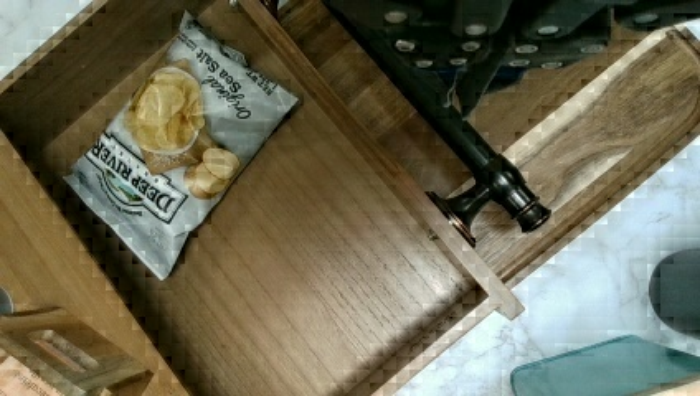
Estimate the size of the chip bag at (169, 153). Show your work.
Real size ~ 17.4 cm
Edge pixels: (114, 228), (242, 56)
Size in the image = sqrt((242 - 114)**2 + (228 - 56)**2) = 214 px
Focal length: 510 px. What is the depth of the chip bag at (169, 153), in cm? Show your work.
Depth = focal length * real size / size in the image = 510 * 17.4 / 214 = 41.5 cm
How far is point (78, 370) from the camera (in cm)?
27.3
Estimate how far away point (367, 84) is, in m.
0.45
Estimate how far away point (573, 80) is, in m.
0.43
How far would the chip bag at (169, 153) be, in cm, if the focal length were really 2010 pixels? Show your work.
Depth = focal length * real size / size in the image = 2010 * 17.4 / 214 = 163.4 cm
